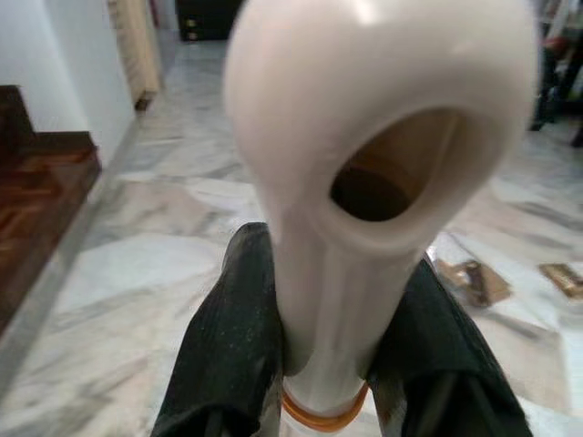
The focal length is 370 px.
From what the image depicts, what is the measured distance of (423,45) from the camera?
0.045 metres

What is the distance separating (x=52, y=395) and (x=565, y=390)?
1.137m

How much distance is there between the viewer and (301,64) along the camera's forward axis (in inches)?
1.84

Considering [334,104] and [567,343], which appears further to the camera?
[567,343]

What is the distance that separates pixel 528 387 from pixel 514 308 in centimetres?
23.4

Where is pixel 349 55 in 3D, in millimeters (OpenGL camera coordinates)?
(6, 20, -45)

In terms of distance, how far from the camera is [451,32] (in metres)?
0.045

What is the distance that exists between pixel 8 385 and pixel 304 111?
105.7 centimetres

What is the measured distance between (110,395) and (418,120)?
0.952 metres

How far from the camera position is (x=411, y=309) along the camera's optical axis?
6.4cm

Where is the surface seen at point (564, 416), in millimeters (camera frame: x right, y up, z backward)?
(568, -424, -791)

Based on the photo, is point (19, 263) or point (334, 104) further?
point (19, 263)

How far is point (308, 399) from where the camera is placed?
0.082m

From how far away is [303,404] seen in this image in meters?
0.084

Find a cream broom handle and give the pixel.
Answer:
(364, 209)

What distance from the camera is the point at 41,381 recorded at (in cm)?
82.3

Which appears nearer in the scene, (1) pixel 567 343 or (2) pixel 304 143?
(2) pixel 304 143

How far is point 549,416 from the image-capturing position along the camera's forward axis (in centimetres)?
79.1
